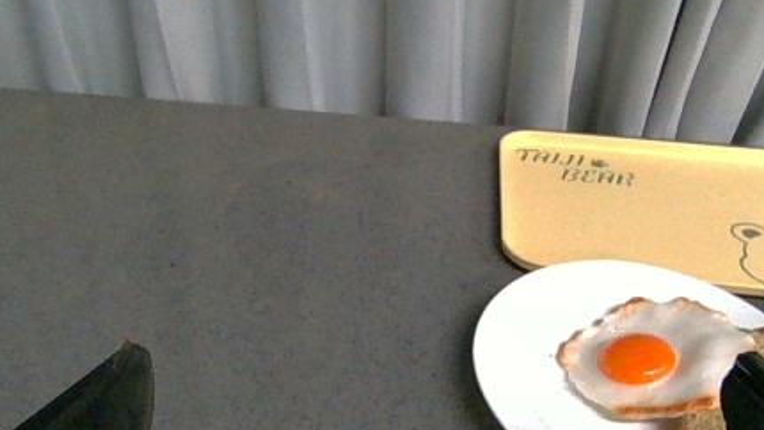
**How far left or right of the fingertips is the plate seen at (539,398)? Round it.**
Right by 9 cm.

**Please tell me how far I should go up or down in the tool frame to center on the plate seen at (539,398). Round it.**
Down by 23 cm.

**Going 40 cm along the direction the fingers point: short of the plate seen at (539,398) still?**
No.

